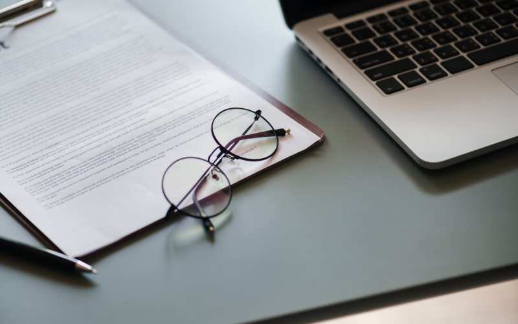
Edge to edge, the eyeglass temple arm at pixel (256, 136) spans 4mm.
Measured from the camera, the black eyeglass frame is 363mm away.
The true width of the round eyeglass lens at pixel (197, 187) is 51mm.
The segment joining the eyeglass temple arm at pixel (256, 136) and the black eyeglass frame at pixel (219, 160) has a length of 36mm.
